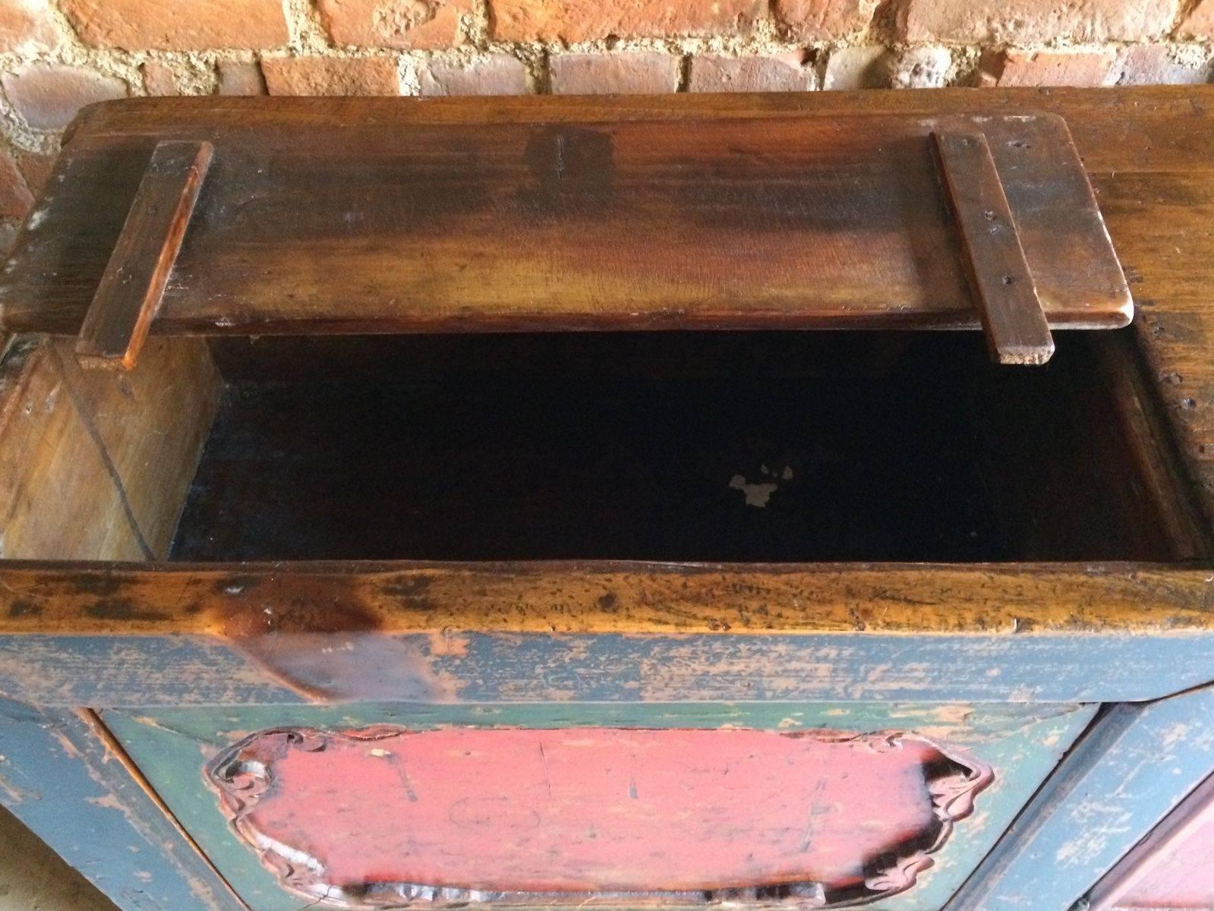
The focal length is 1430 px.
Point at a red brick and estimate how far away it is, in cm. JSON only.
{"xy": [1047, 67], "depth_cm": 194.4}
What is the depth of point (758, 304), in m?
1.573
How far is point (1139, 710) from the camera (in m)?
1.542
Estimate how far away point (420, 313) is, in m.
1.571
